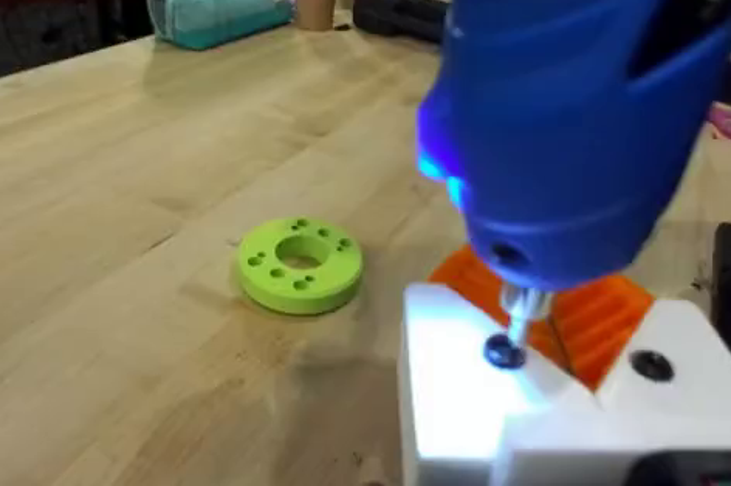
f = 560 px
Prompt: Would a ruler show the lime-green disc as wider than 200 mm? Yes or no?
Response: No.

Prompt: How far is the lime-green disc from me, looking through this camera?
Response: 423 mm.

